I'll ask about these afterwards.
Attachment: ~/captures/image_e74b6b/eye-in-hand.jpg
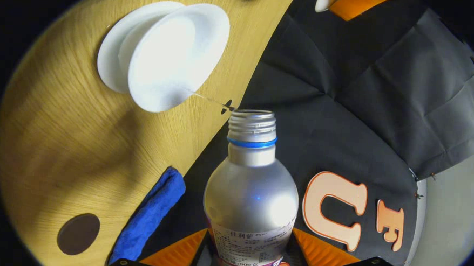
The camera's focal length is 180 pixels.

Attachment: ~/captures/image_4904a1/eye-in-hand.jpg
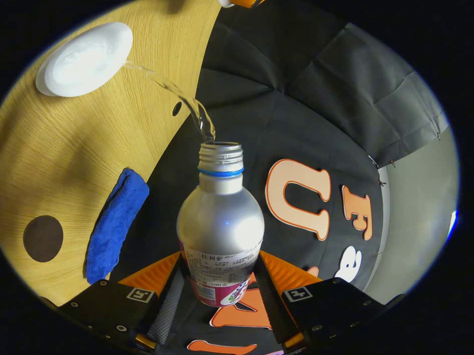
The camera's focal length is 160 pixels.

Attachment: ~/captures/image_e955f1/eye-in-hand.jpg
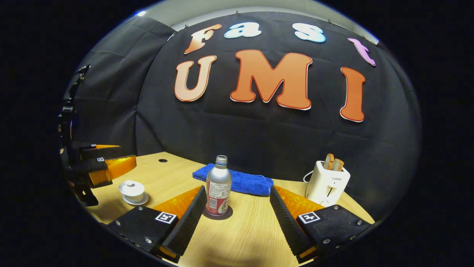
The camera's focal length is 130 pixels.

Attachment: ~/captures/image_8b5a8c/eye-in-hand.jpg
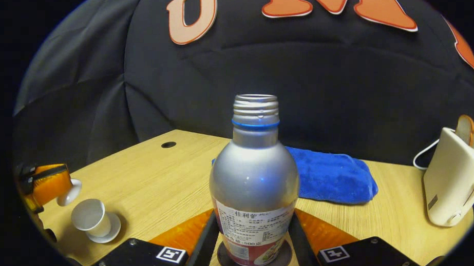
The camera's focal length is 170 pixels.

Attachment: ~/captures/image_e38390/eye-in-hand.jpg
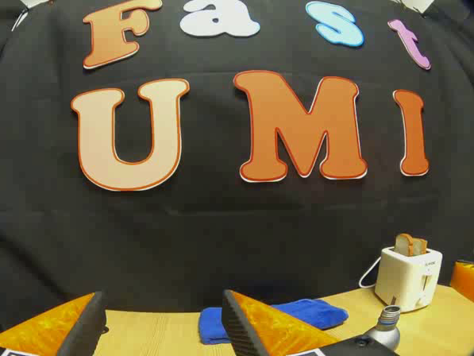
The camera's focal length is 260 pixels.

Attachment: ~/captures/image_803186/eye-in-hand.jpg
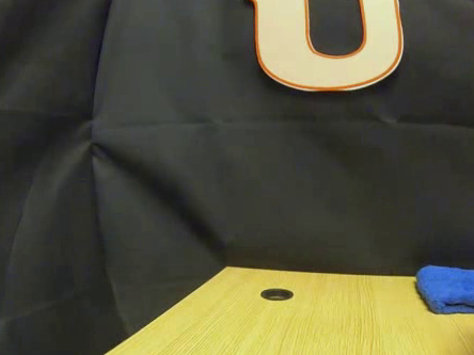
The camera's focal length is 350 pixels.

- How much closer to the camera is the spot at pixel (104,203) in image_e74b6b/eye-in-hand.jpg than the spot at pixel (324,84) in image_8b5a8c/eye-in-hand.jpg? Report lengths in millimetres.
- 106 mm
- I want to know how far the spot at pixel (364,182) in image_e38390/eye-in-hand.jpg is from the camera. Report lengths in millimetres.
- 649 mm
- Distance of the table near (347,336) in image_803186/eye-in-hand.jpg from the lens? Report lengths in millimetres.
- 389 mm
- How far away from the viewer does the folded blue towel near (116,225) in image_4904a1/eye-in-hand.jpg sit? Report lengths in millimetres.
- 272 mm
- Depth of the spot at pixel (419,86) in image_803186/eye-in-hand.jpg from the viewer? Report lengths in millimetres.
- 563 mm
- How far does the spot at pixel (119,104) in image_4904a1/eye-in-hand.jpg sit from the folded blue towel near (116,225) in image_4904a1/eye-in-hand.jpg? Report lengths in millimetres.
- 289 mm
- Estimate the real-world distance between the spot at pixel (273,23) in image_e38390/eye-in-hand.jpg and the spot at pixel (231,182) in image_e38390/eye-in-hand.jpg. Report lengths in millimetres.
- 608 mm
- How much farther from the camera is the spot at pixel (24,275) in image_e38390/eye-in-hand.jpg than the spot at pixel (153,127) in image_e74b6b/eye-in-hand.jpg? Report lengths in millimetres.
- 253 mm
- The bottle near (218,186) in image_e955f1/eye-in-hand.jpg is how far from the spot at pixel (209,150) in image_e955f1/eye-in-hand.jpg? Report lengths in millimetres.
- 372 mm
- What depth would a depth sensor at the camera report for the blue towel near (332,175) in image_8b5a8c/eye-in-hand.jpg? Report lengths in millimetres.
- 232 mm
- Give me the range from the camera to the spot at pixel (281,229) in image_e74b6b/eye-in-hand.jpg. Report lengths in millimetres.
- 83 mm
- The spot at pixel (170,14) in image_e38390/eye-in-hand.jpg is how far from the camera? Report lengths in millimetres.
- 663 mm
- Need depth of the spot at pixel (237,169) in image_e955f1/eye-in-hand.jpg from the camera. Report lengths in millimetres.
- 555 mm
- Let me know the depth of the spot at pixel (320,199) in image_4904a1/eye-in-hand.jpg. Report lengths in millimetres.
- 541 mm
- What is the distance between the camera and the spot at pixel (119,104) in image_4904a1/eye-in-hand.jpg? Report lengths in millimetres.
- 198 mm
